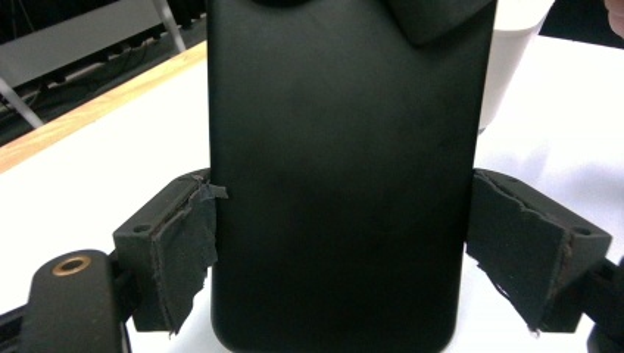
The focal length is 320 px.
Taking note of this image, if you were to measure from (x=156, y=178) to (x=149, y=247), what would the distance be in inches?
9.47

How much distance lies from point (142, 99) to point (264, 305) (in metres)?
0.36

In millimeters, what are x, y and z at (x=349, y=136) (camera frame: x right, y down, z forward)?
(10, -11, 84)

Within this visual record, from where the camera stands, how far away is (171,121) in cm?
33.8

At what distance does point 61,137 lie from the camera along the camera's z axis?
0.37m

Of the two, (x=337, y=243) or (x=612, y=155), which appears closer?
(x=337, y=243)

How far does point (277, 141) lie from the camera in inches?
3.35

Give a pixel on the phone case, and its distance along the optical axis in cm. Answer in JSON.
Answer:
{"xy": [346, 147], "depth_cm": 8.5}

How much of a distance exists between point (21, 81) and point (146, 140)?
1434 millimetres

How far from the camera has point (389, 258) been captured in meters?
0.09

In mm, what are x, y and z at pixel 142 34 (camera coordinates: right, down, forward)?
(-967, -814, 1814)

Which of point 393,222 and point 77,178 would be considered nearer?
point 393,222

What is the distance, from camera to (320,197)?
87 mm

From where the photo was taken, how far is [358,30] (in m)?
0.08

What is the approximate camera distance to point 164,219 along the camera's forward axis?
70 millimetres

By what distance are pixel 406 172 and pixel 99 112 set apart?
443 mm

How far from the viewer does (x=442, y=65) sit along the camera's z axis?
0.08 metres

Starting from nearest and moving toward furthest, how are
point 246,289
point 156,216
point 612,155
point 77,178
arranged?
point 156,216
point 246,289
point 612,155
point 77,178
